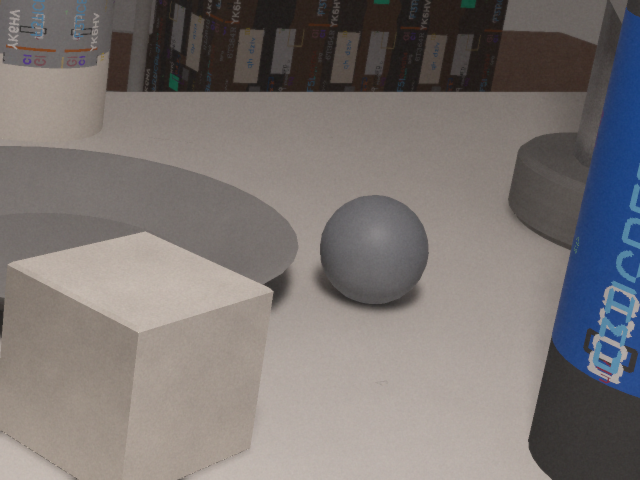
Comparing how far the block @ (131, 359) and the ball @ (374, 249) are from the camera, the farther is the ball.
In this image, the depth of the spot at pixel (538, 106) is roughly 96 centimetres.
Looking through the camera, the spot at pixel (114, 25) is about 235 centimetres away.
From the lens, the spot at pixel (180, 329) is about 37 centimetres away.
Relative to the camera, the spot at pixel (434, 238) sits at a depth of 64 centimetres.
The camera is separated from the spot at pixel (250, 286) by 40 centimetres.
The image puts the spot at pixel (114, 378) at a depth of 37 centimetres.
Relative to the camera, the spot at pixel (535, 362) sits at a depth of 52 centimetres.
